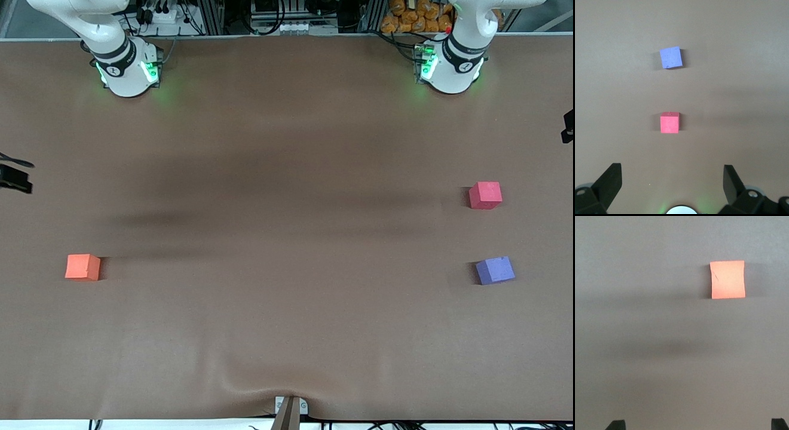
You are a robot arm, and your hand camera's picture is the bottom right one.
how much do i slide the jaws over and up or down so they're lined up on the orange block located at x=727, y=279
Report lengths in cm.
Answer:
right by 3 cm, up by 12 cm
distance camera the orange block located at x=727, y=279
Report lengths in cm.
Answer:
43 cm
